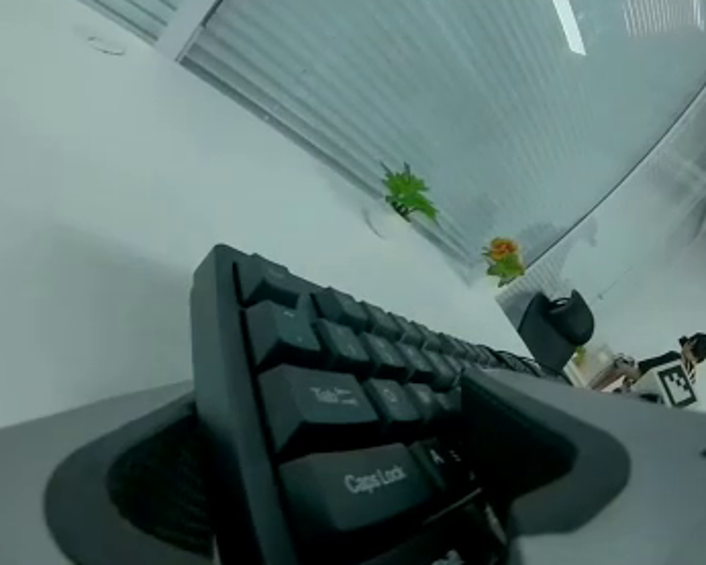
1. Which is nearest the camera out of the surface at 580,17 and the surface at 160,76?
The surface at 160,76.
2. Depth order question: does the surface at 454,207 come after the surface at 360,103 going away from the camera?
Yes.
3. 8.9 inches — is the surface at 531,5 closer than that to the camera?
No.
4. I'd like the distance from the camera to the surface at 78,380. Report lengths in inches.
Approx. 3.8 inches.
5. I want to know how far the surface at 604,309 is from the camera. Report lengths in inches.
Approx. 81.5 inches.
